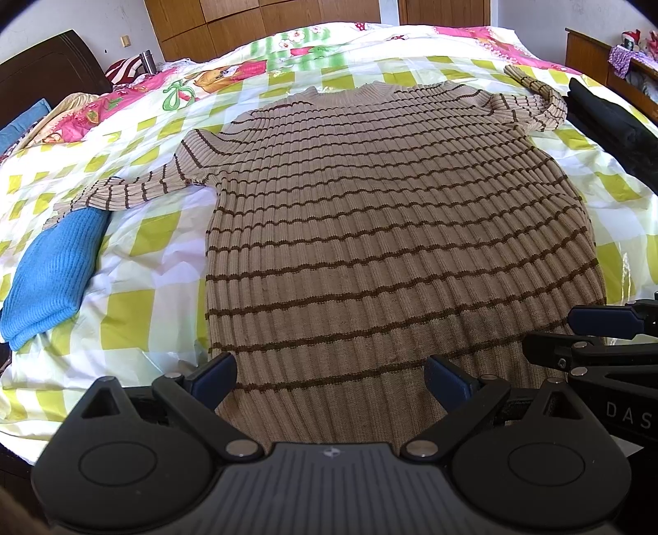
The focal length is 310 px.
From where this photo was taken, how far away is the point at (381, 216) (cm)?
24.2 cm
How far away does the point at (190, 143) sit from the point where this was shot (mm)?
348 mm
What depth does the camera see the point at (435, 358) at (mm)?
131 mm
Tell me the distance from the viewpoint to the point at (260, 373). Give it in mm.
175 mm
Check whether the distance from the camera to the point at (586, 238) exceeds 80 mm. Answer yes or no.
yes
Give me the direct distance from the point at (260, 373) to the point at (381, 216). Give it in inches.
6.0 in
